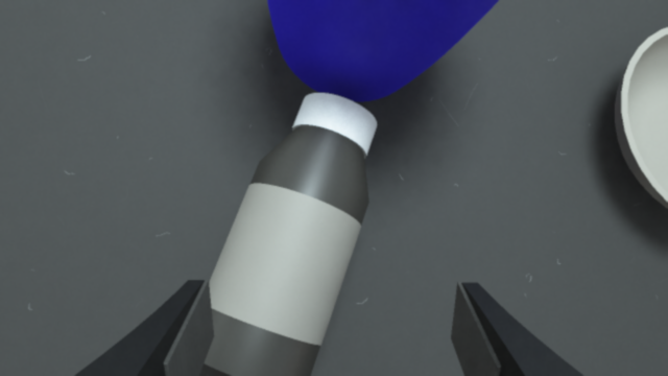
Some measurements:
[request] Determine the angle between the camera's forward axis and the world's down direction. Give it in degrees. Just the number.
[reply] 15
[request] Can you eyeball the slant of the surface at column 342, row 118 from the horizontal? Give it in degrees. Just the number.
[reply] 4
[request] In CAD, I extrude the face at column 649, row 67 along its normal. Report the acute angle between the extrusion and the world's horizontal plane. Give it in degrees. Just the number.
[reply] 45
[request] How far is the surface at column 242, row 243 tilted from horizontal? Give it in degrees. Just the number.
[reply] 45
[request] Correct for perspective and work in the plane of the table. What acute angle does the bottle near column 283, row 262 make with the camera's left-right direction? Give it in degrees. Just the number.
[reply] 70
